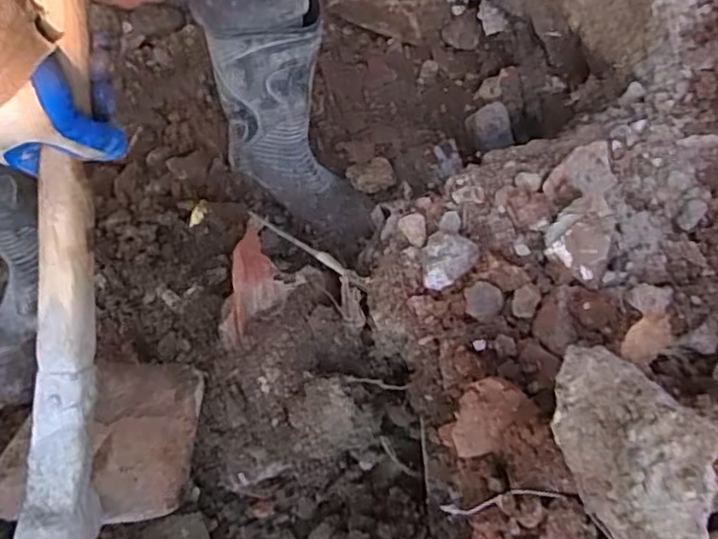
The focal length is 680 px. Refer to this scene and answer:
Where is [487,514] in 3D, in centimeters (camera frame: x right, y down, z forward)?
(9.4, 17.8, 50.2)

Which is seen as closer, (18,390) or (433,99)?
(18,390)

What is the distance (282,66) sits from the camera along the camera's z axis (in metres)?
0.771

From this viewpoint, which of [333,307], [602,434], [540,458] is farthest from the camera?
[333,307]

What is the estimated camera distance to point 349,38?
1154 millimetres

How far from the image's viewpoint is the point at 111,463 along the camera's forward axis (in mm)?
626

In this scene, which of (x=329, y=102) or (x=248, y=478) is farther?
(x=329, y=102)

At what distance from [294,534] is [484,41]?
844mm

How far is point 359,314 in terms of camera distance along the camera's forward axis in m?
0.723

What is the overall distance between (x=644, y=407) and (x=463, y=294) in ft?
0.885

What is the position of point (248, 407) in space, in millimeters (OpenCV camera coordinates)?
(-113, 141, 706)

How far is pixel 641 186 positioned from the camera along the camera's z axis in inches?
27.90

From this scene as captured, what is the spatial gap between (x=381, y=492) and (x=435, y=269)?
0.254m

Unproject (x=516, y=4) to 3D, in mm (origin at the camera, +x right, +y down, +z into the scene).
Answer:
(247, -416, 1041)

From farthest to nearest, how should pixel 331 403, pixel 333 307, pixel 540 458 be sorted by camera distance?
pixel 333 307 → pixel 331 403 → pixel 540 458

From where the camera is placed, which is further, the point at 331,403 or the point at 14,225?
the point at 14,225

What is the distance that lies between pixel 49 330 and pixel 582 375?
0.378 metres

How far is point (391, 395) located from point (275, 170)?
384mm

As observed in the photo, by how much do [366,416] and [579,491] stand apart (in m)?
0.261

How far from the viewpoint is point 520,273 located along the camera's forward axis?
0.670 meters

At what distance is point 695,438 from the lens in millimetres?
384

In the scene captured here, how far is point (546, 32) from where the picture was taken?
1.016 metres

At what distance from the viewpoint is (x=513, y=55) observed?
3.645 ft
